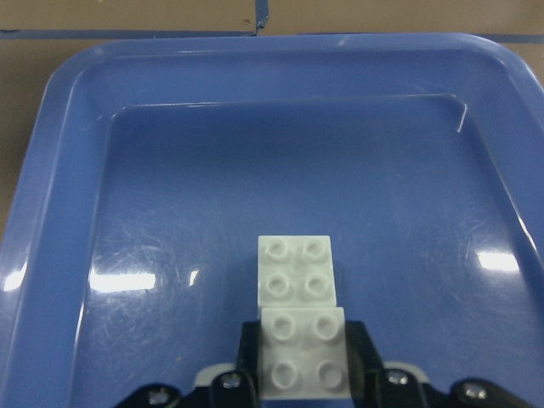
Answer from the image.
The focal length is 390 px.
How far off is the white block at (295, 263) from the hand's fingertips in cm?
I'd put it at 3.4 cm.
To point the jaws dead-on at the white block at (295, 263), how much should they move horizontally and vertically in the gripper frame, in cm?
You'd move 0.3 cm to the left and 3.3 cm up.
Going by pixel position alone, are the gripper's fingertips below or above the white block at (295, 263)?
In the photo, the gripper's fingertips are below the white block at (295, 263).
